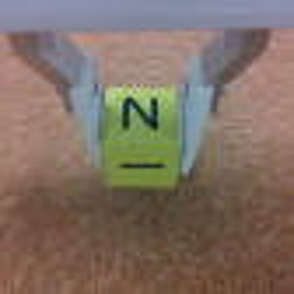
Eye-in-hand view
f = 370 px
Edge to edge, how wide is the yellow block at (141,145)?
0.033 m
What's the physical length of the yellow block at (141,145)?
0.048 m
I want to know how far the yellow block at (141,145) is from the camera.
0.167 m
